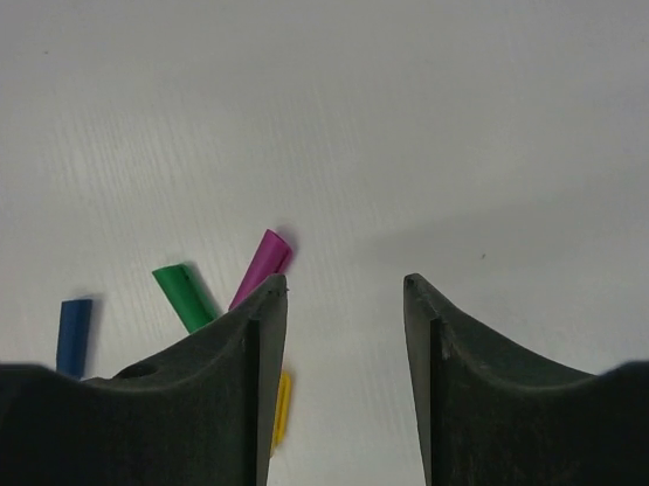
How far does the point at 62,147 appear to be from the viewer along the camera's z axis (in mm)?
225

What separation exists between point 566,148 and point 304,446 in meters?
0.178

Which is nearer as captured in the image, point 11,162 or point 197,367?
point 197,367

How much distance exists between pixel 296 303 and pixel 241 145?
7.6cm

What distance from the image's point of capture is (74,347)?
22.0 centimetres

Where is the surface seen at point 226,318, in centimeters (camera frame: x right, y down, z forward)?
(-2.2, 1.7, 10.7)

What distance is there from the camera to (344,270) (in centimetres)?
20.7

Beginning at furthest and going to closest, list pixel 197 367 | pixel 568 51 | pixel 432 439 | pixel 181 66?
pixel 181 66, pixel 568 51, pixel 432 439, pixel 197 367

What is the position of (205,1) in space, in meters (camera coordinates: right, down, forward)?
(-0.055, -0.111, 0.211)

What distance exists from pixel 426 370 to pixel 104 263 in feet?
0.579

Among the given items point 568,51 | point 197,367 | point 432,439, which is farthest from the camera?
point 568,51

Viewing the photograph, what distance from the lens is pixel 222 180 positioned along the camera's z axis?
214 mm

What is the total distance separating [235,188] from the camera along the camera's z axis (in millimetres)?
213

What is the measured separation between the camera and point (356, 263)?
0.677ft

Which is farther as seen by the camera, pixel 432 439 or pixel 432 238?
pixel 432 238

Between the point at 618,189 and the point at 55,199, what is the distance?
258 millimetres

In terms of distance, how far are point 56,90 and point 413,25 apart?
0.562 feet

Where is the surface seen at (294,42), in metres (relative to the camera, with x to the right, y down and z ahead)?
(-0.014, -0.091, 0.206)

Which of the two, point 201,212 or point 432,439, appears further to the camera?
point 201,212

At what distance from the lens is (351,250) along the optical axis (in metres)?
0.207

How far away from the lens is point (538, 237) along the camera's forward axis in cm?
19.4

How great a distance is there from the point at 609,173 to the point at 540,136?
33mm

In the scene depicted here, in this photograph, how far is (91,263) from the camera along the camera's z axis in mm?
225
